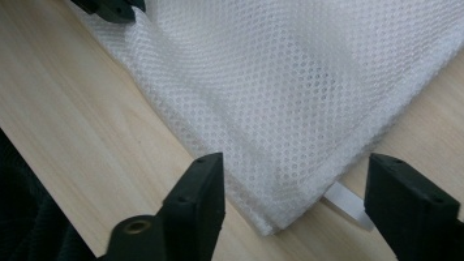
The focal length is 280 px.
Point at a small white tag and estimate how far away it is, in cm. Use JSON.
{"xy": [349, 202], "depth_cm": 14.9}
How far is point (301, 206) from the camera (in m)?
0.149
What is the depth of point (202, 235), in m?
0.075
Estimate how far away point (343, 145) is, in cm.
15.1
